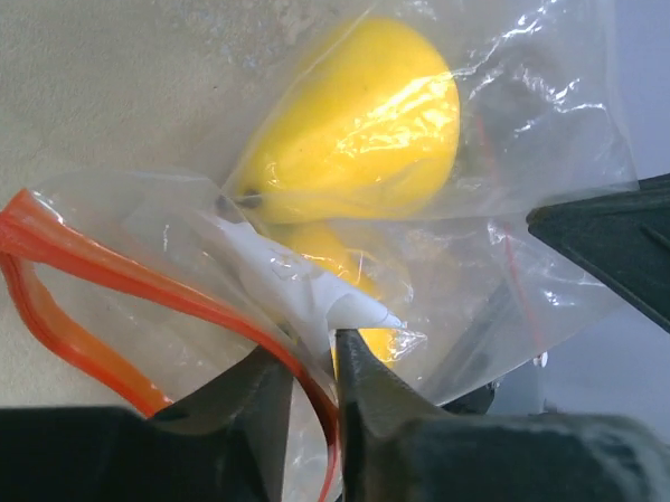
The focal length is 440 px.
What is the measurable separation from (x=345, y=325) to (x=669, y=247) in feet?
0.383

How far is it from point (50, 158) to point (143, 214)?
4.1 cm

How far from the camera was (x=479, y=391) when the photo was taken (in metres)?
0.494

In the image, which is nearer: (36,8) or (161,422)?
(161,422)

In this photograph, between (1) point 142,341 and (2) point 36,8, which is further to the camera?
(1) point 142,341

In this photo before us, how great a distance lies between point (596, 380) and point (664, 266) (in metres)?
0.602

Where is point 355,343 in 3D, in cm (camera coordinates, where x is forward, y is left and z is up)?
(11.7, -0.5, -2.5)

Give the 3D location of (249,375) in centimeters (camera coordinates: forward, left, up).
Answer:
(9.4, 1.8, -2.7)

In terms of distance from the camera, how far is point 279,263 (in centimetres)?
13.4

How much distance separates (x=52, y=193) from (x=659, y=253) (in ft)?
0.741

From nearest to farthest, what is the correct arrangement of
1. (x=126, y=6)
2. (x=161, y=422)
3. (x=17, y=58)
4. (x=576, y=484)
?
(x=576, y=484) → (x=161, y=422) → (x=17, y=58) → (x=126, y=6)

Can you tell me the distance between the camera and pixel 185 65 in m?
0.205

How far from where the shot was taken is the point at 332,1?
10.73 inches

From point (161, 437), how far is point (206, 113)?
7.88 inches

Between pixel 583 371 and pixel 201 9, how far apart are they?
0.701 m

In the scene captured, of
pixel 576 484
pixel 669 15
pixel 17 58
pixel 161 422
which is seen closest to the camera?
pixel 576 484

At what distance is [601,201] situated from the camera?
0.507 ft

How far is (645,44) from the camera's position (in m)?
0.433

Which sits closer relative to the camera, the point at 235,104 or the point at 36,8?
the point at 36,8

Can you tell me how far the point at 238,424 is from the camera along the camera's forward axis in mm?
65

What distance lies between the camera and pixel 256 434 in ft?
0.235

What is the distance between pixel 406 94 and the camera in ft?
0.571

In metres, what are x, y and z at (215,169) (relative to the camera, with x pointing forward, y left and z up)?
(0.222, 0.061, 0.041)
